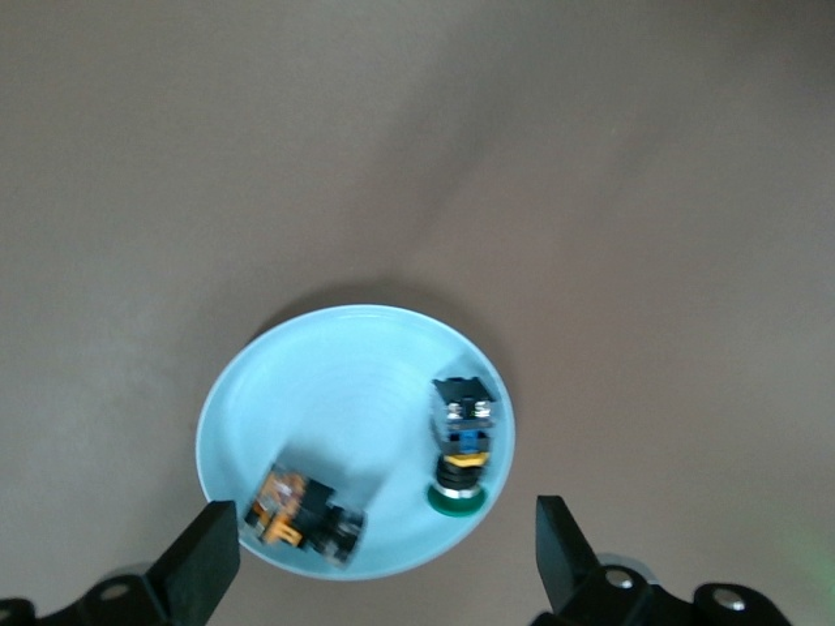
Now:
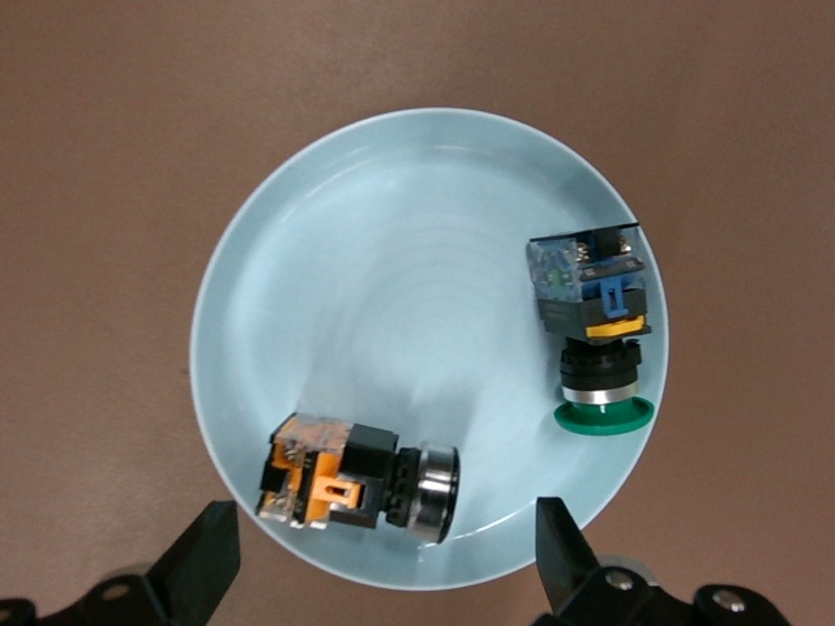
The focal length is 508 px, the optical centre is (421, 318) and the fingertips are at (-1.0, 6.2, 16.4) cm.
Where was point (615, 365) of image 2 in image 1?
[462, 478]
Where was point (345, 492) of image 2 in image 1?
[292, 536]
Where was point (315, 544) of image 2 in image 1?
[268, 551]
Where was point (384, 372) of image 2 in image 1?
[332, 452]
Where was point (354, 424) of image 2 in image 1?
[309, 480]
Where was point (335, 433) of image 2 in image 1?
[296, 491]
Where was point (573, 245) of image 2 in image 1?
[448, 406]
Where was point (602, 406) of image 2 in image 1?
[451, 498]
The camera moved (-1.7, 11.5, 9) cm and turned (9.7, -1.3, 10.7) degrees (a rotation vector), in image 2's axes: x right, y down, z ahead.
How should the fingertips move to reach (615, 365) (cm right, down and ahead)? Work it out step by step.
Same point in image 1: (462, 478)
Lens distortion: small
Corrected for the turn = (462, 478) rotated by (-9.7, 1.3, -10.7) degrees = (516, 566)
Disparity in y = 566 − 365 = 201 px
Pixels from centre = 566 − 318 = 248 px
Depth = (focal length × move down − pixels from centre × move ahead) / disparity = (508 × 11.5 − 248 × 9) / 201 = (5842 − 2232) / 201 = 3610 / 201 = 18.0 cm
Right of the camera = (x − centre x) × depth / focal length = (615 − 421) × 18.0 / 508 = 6.9 cm
Down from the camera = (y − centre y) × depth / focal length = (365 − 318) × 18.0 / 508 = 1.7 cm
Offset = (right, down, depth) − fingertips = (6.9, 1.7, 18.0) − (-1.0, 6.2, 16.4) = (7.9, -4.5, 1.6) cm
Would closing now pinch that exact spot? no
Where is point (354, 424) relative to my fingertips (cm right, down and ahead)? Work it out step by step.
Same point in image 1: (309, 480)
Lens distortion: small
Corrected for the turn = (309, 480) rotated by (-9.7, 1.3, -10.7) degrees = (356, 599)
Disparity in y = 599 − 424 = 175 px
Pixels from centre = 599 − 318 = 281 px
Depth = (focal length × move down − pixels from centre × move ahead) / disparity = (508 × 11.5 − 281 × 9) / 175 = (5842 − 2529) / 175 = 3313 / 175 = 18.9 cm
Right of the camera = (x − centre x) × depth / focal length = (354 − 421) × 18.9 / 508 = -2.5 cm
Down from the camera = (y − centre y) × depth / focal length = (424 − 318) × 18.9 / 508 = 3.9 cm
Offset = (right, down, depth) − fingertips = (-2.5, 3.9, 18.9) − (-1.0, 6.2, 16.4) = (-1.5, -2.3, 2.5) cm
Would closing now pinch that exact spot? no
